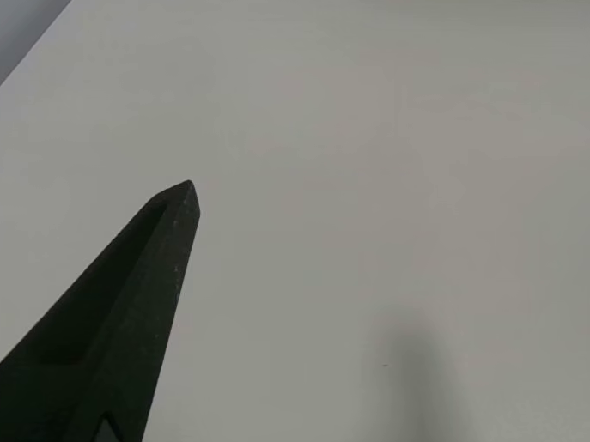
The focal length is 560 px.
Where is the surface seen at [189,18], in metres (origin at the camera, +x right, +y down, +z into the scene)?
(-0.073, -0.143, 0.399)

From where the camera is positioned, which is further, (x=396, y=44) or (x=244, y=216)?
(x=396, y=44)

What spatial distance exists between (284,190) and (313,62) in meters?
0.12

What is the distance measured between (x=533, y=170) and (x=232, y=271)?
146mm

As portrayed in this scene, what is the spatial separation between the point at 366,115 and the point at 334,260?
0.333 feet

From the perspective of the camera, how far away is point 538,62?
0.31 meters

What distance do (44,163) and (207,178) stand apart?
9.0 centimetres

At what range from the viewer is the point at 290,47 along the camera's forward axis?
355 mm

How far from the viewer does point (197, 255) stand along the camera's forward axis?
0.24 m

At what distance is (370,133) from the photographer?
0.933ft

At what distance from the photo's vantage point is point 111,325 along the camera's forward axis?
0.08m

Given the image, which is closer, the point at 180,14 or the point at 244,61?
the point at 244,61

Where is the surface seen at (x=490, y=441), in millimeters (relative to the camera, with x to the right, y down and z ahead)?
(62, 69, 168)

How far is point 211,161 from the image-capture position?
0.931 feet

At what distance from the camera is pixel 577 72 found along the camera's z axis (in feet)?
0.99

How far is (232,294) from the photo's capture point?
22.3 centimetres

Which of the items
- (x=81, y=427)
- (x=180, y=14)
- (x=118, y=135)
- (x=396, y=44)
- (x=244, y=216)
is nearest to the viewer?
(x=81, y=427)

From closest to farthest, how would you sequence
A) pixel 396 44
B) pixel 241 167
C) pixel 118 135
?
pixel 241 167
pixel 118 135
pixel 396 44

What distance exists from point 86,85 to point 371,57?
174 millimetres

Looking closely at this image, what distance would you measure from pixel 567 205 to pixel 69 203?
0.23 meters

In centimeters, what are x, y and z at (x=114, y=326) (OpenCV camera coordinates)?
(-2.5, 1.5, 8.2)

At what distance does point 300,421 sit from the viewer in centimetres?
18.3

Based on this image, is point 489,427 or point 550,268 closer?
point 489,427
